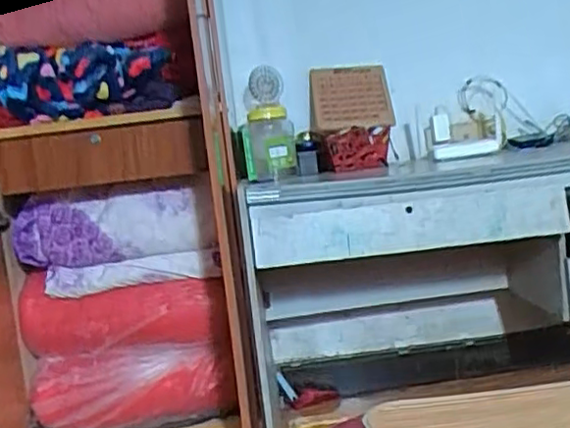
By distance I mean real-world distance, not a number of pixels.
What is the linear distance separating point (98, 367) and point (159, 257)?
0.320 metres

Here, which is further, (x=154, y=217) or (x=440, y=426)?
(x=154, y=217)

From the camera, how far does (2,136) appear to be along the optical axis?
157.9cm

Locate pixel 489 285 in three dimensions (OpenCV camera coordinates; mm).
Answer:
(591, 206, 1892)

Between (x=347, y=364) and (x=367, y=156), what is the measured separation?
69.3 cm

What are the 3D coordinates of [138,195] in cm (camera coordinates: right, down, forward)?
(-35.7, -4.4, 159.8)

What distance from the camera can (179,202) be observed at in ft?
5.222

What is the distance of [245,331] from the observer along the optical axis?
1.693 m

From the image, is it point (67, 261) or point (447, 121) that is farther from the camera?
point (447, 121)

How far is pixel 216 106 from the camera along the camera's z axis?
1.696 metres

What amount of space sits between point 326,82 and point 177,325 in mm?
952

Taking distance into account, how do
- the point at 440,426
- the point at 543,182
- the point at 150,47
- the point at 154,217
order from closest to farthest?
the point at 440,426 < the point at 543,182 < the point at 154,217 < the point at 150,47

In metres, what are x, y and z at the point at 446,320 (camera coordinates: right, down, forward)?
(0.512, 0.337, 2.068)

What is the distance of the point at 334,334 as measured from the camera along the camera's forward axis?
208.8 centimetres

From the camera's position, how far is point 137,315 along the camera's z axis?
162.5cm

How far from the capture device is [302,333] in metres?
2.048

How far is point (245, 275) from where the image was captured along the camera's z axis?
1695 millimetres

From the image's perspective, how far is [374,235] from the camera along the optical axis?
1499mm

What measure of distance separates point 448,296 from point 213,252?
0.759 metres

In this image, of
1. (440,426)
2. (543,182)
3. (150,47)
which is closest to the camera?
(440,426)

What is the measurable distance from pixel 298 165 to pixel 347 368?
26.32 inches

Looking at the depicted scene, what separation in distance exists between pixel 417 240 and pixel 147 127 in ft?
2.198

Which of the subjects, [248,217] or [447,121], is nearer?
[248,217]
